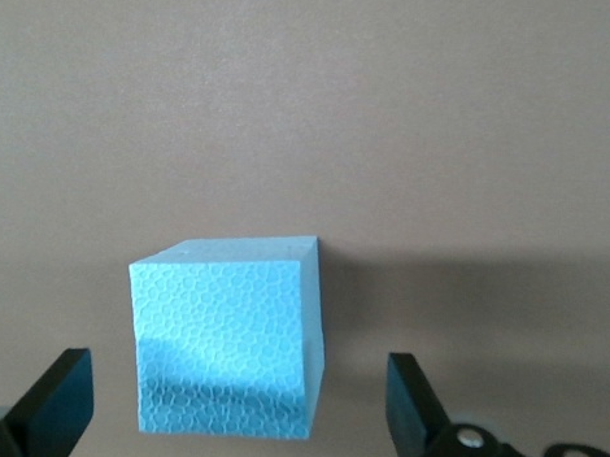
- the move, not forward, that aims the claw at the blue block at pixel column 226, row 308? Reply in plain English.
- About 0.2 inches left and 0.6 inches up.
